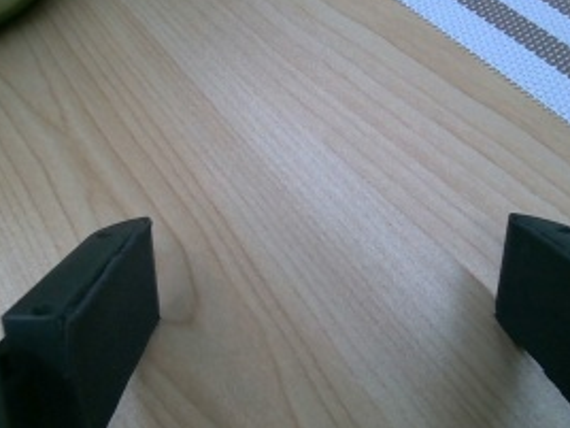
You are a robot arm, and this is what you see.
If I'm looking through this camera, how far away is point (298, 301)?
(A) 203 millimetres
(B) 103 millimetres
B
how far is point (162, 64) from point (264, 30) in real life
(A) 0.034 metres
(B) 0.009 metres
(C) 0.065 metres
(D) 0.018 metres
A
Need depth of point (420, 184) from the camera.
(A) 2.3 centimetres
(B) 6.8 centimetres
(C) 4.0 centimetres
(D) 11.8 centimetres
D
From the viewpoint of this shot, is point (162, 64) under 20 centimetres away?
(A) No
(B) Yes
B
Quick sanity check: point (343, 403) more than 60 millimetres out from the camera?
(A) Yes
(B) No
A
